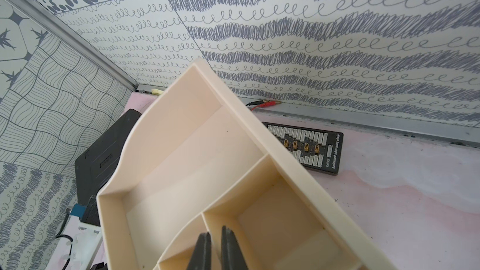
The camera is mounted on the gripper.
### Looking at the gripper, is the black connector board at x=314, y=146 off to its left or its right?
right

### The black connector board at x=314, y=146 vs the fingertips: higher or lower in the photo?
higher

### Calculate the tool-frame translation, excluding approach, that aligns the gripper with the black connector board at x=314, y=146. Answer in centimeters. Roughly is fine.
17 to the right, 9 down

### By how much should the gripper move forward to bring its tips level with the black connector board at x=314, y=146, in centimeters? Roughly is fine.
23

